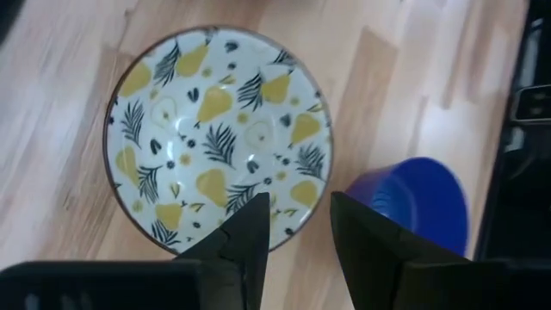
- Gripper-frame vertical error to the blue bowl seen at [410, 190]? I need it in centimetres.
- Shift 6.7cm down.
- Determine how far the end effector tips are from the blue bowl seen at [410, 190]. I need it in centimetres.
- 20.0cm in a straight line.
